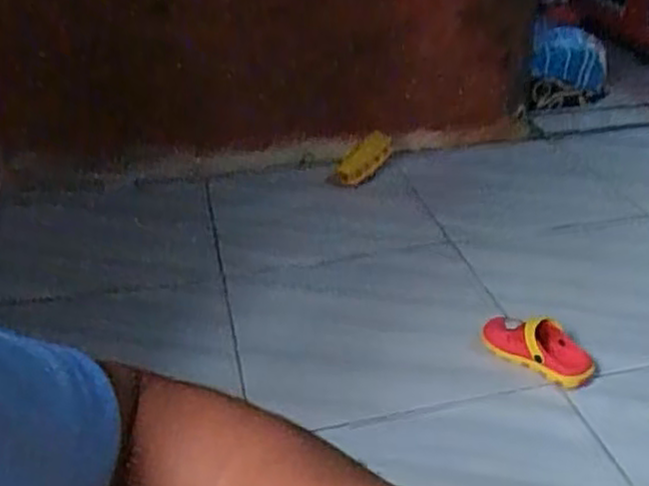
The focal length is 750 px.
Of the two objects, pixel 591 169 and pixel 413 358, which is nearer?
pixel 413 358

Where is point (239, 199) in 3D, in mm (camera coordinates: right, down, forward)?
(-166, -86, 1508)

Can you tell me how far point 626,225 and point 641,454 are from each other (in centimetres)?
57.9

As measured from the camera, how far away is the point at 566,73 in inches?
59.74

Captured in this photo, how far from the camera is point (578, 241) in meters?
1.331

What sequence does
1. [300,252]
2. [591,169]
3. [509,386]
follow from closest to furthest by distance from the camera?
[509,386] < [300,252] < [591,169]

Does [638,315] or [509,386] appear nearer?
[509,386]

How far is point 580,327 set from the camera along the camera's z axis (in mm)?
1105

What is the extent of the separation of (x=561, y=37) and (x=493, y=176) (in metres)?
0.301

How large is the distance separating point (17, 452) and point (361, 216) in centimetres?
114.6

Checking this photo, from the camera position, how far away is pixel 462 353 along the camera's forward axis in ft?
3.460

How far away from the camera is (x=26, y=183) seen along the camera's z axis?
1543mm

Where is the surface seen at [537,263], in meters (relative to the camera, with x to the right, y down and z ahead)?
(0.381, 0.037, 1.321)

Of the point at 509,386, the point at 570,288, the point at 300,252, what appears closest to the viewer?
the point at 509,386

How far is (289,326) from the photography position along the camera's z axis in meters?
1.256

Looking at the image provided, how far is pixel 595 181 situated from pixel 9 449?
1.387m

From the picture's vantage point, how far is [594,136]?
1582mm

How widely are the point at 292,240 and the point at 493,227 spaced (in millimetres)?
377

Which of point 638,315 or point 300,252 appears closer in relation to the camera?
point 638,315

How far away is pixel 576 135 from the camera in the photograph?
1574mm

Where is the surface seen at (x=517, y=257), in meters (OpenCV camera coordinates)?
(0.350, 0.026, 1.342)

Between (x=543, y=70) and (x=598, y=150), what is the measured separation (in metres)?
0.211

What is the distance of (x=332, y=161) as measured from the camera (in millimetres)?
1483
